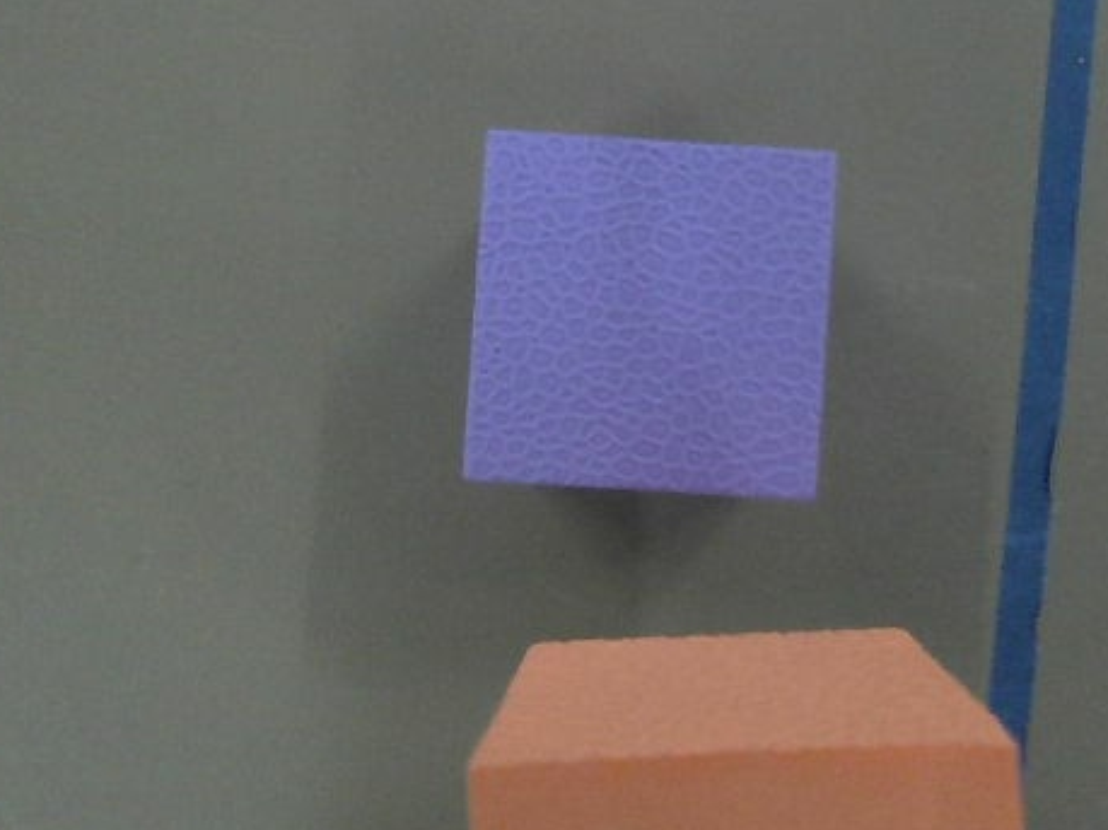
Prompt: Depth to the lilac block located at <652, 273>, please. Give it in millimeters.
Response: 189 mm.

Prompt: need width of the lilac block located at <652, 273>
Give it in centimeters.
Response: Around 5.9 cm across.

